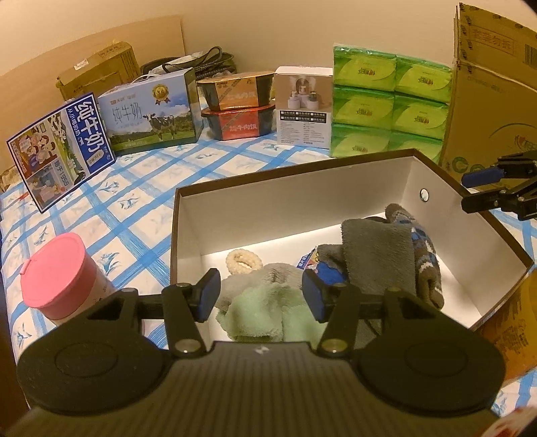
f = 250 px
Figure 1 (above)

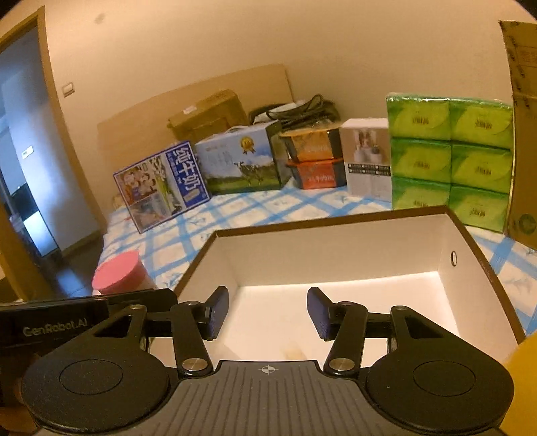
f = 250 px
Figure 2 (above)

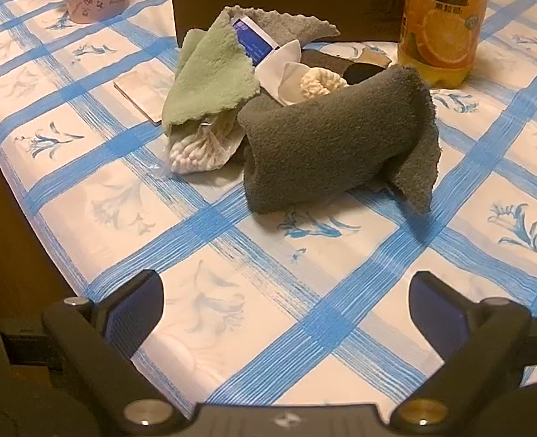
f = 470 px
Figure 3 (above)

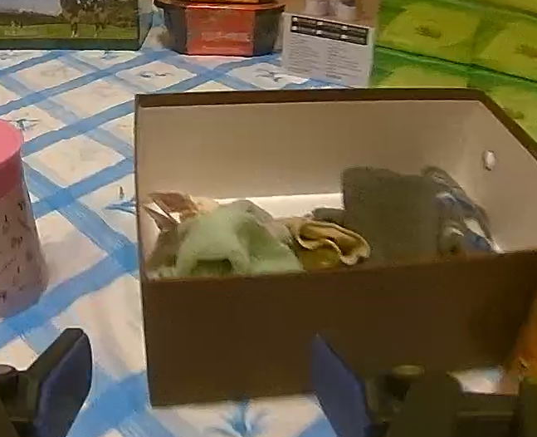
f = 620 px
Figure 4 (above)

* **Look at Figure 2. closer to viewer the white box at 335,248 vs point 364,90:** the white box at 335,248
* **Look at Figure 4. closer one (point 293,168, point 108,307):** point 108,307
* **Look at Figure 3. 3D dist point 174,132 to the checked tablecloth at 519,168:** 30 cm
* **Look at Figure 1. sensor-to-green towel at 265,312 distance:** 20 cm
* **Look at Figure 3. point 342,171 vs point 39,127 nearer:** point 342,171
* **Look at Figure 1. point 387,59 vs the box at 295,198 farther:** point 387,59
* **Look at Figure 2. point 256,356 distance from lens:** 30 cm
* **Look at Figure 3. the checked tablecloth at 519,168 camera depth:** 38 cm
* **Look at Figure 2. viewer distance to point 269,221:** 61 cm
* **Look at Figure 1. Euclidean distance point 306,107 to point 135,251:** 46 cm
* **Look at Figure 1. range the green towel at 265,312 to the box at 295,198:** 16 cm
